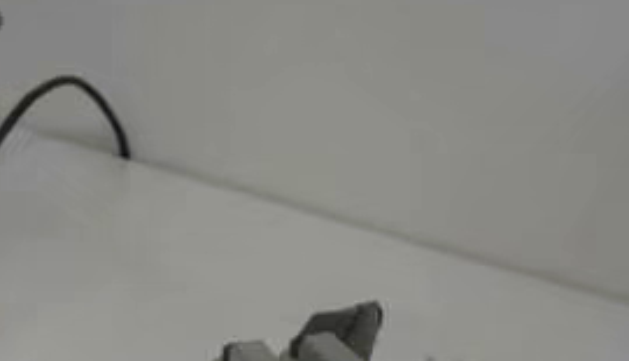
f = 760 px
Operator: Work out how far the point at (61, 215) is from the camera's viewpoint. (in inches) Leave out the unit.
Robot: 22.3
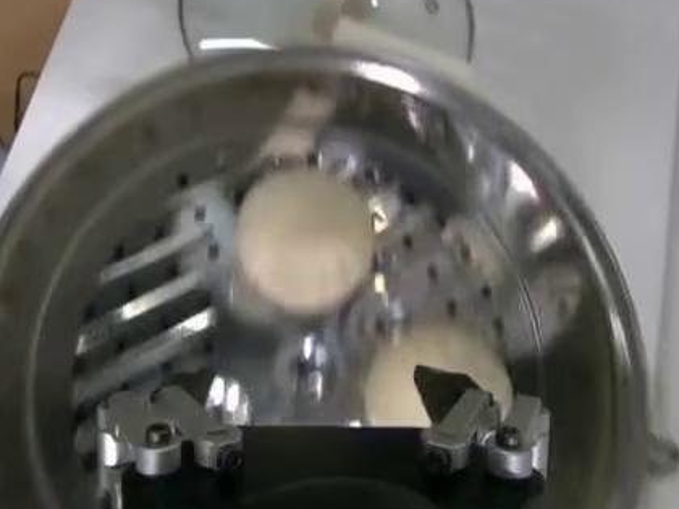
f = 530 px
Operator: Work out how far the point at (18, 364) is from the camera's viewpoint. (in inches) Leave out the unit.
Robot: 9.7
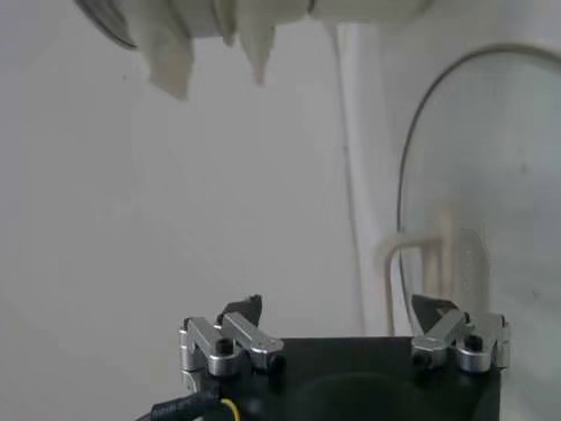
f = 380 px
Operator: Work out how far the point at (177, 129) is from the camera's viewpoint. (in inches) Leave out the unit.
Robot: 22.7
